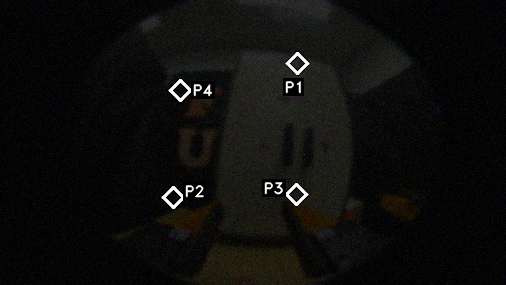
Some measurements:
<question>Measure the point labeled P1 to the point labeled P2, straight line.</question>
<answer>Around 134.7 centimeters.</answer>
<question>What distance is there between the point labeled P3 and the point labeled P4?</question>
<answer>Around 121.5 centimeters.</answer>
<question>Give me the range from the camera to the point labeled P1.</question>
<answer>Around 48.0 centimeters.</answer>
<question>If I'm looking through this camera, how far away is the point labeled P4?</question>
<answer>Around 90.5 centimeters.</answer>
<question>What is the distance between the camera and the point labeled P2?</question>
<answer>Around 81.3 centimeters.</answer>
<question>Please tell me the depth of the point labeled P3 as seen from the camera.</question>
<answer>Around 38.6 centimeters.</answer>
